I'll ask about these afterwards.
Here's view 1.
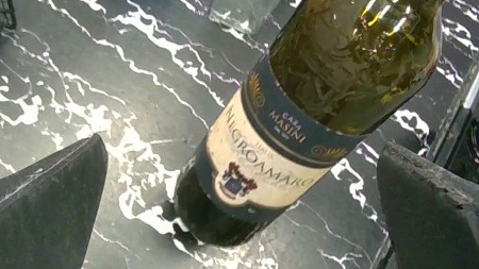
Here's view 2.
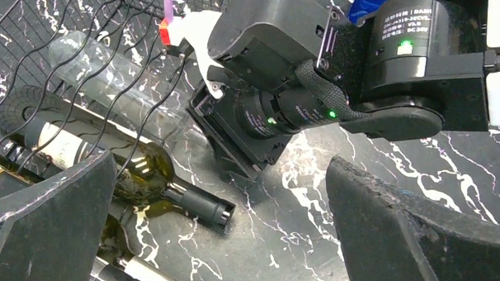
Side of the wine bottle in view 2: left.
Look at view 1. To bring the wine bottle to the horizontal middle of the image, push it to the left.
